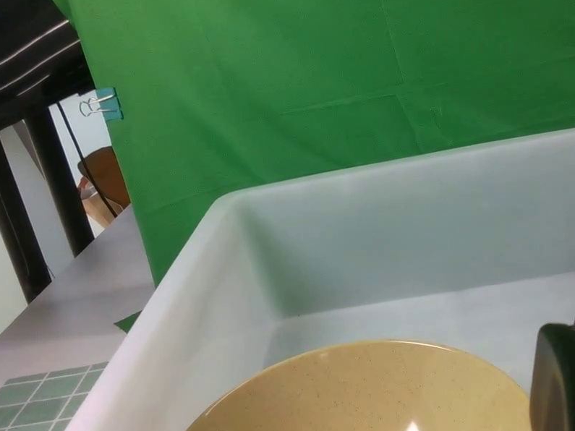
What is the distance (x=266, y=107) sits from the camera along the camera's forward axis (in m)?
0.705

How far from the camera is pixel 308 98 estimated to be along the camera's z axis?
0.693 metres

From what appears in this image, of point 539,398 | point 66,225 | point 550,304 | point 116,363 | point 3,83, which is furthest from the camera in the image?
point 66,225

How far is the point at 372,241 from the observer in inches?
27.12

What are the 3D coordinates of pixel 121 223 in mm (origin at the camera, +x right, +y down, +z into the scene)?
(-318, 14, 1294)

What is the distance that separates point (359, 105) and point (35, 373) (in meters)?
0.481

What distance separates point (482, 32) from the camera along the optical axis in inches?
24.99

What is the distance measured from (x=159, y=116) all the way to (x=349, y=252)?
0.256 meters

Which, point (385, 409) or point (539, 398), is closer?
point (539, 398)

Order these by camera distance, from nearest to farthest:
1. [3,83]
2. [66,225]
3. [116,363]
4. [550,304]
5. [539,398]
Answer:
[539,398], [116,363], [550,304], [3,83], [66,225]

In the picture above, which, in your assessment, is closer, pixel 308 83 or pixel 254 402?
pixel 254 402

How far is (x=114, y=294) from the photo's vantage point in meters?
0.959

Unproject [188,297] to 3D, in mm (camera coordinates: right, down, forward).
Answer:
(-77, 64, 520)

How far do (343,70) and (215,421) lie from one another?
383 millimetres

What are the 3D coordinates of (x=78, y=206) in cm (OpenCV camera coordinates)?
(-40.5, -1.8, 132.2)

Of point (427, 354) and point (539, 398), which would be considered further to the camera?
point (427, 354)

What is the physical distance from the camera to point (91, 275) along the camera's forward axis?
1.052 meters

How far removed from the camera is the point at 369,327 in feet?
2.197

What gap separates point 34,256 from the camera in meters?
1.204

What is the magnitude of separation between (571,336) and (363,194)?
0.573 meters

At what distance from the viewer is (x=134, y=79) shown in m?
0.720

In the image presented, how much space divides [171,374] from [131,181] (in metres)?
0.356

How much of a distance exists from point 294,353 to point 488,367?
0.272m
